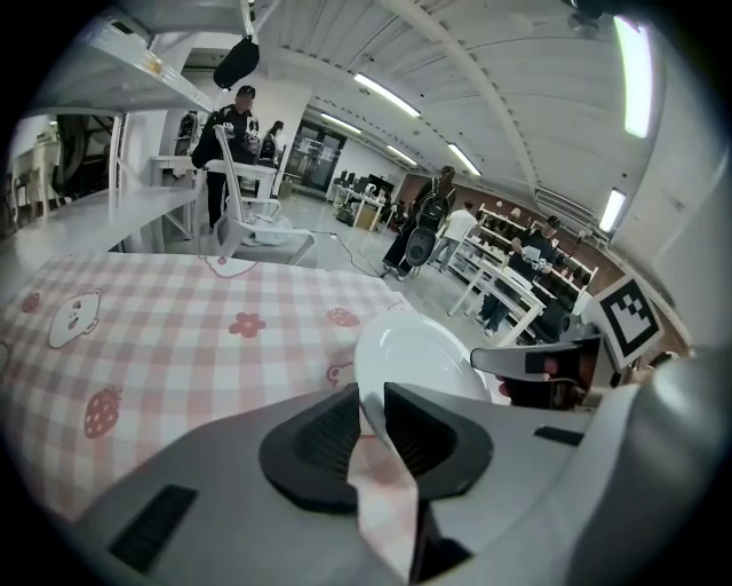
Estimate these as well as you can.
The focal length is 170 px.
What distance separates the spot at pixel [437, 143] from the camera? [metres] Digits only.
=> 3.21
What distance separates the plate at [419, 354] from the camera? [metres] Digits only.
=> 0.15
What distance separates the spot at pixel [440, 275] from the camera? [metres] Digits only.
=> 3.51
What distance separates the spot at pixel [439, 147] from the camera? [metres] Digits only.
=> 3.30
What distance separates the spot at pixel [371, 444] from the camera? [metres] Digits only.
=> 0.11
What distance separates the spot at pixel [421, 348] from the camera? [metres] Digits only.
=> 0.16
Depth estimate for the spot at pixel [461, 276], please. [metres] Digits only.
=> 4.05
